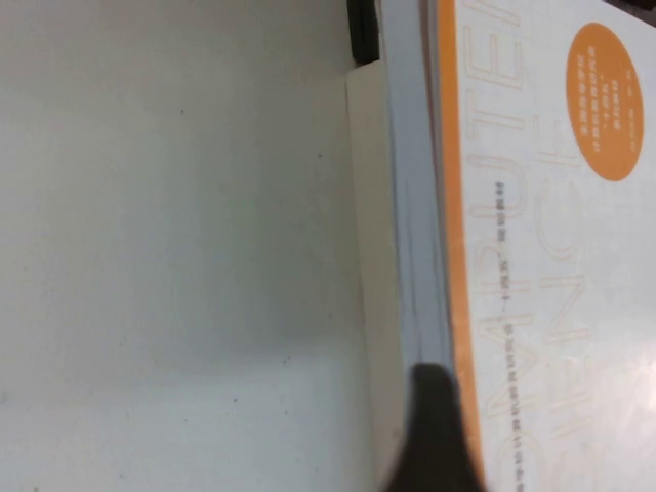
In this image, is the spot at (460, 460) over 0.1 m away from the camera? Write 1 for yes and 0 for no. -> 0
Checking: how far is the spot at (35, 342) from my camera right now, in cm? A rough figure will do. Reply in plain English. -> From the viewpoint of this photo, the spot at (35, 342) is 20 cm away.
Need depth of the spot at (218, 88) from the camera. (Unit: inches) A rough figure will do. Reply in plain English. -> Seen from the camera, the spot at (218, 88) lies at a depth of 10 in.
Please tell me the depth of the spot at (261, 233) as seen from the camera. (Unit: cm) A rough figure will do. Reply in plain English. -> In camera coordinates, the spot at (261, 233) has a depth of 25 cm.
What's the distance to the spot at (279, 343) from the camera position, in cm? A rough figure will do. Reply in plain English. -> Seen from the camera, the spot at (279, 343) lies at a depth of 26 cm.
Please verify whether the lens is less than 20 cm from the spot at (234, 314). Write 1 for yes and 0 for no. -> 0
